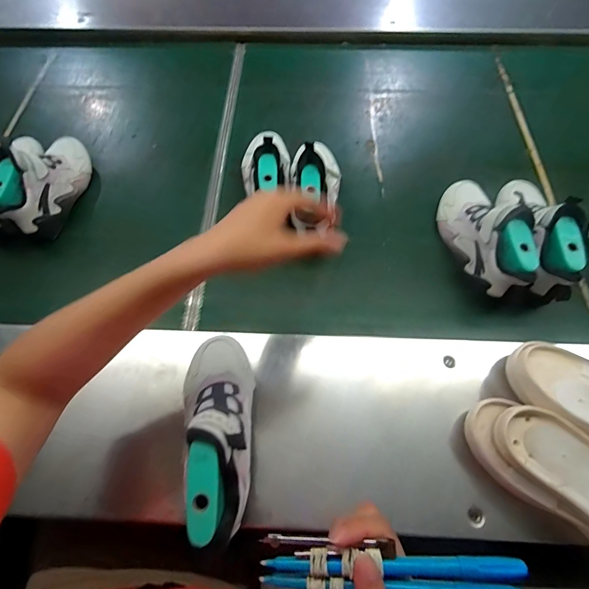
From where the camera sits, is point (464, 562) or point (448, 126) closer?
point (464, 562)

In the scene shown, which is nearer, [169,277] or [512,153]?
[169,277]

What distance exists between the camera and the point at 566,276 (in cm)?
49.3

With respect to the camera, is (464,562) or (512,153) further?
(512,153)

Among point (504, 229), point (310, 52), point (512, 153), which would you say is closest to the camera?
point (504, 229)

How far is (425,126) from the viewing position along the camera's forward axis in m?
0.75

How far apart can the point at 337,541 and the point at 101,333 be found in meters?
0.26

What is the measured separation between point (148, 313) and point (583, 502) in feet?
1.58

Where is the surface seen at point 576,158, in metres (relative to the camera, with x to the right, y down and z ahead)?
(0.564, -0.272, 0.727)

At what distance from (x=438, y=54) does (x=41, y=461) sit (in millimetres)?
1105

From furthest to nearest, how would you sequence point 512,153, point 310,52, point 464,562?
point 310,52 → point 512,153 → point 464,562

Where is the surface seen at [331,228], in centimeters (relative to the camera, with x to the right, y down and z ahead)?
(3.4, -6.2, 33.6)

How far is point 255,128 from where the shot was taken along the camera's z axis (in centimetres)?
74.8

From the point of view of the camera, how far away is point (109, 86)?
82.5cm

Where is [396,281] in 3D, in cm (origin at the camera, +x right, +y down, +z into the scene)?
(16.7, -2.1, 58.9)

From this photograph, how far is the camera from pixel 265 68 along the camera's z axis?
84.7 cm

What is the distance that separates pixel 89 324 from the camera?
1.036 feet

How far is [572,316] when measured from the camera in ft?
1.84

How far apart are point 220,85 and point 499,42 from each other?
0.67 m

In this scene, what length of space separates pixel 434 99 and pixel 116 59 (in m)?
0.77

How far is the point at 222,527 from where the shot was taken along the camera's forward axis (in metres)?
0.34

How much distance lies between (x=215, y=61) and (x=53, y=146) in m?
0.43

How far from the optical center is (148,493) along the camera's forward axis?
0.54m
